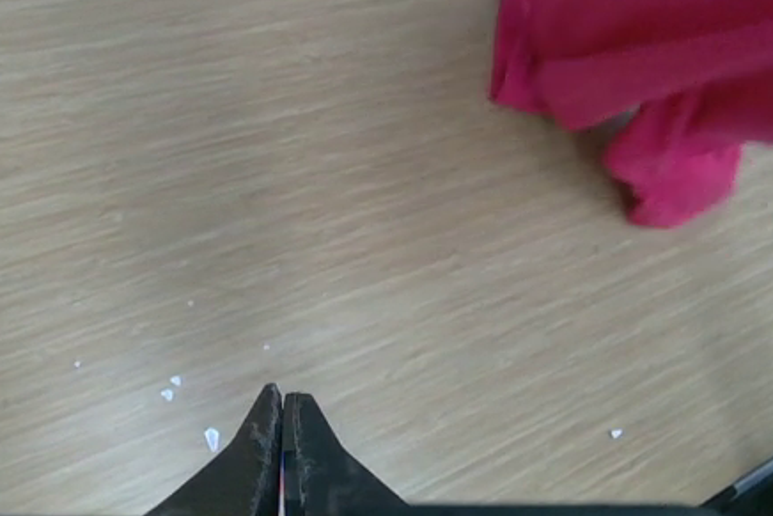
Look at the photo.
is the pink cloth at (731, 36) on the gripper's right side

yes

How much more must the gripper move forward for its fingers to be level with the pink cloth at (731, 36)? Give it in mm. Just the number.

310

